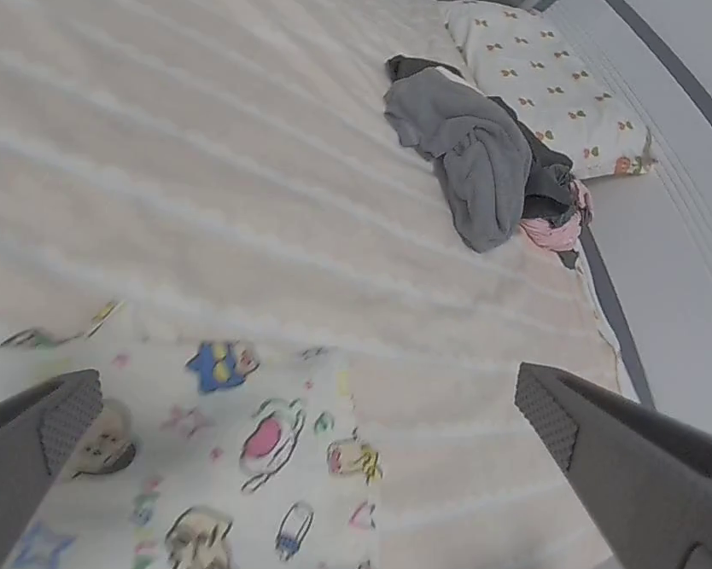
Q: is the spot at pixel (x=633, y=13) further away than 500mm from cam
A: yes
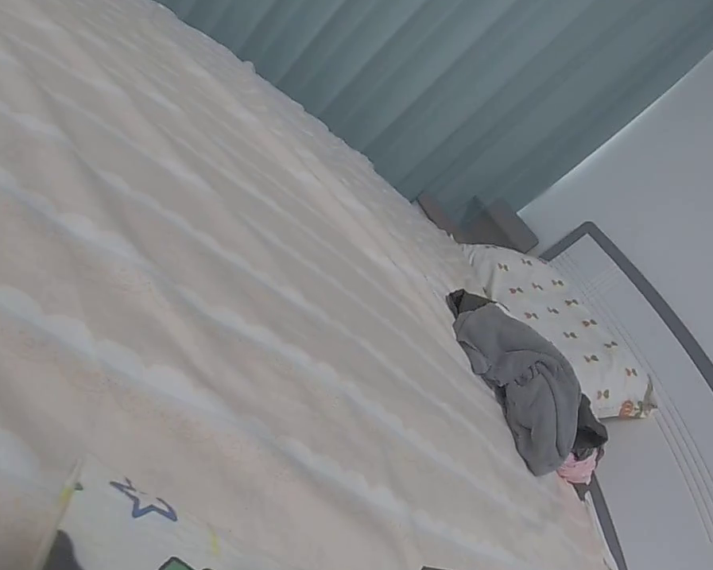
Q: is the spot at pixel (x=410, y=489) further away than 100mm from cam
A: yes
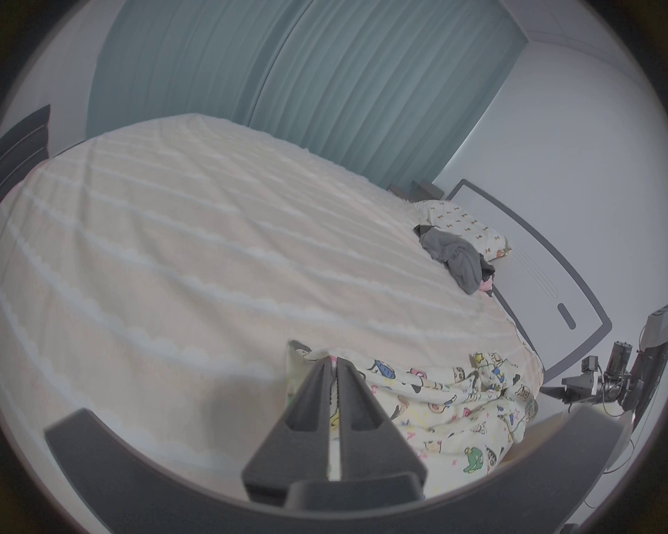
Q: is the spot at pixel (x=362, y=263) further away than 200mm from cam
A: yes
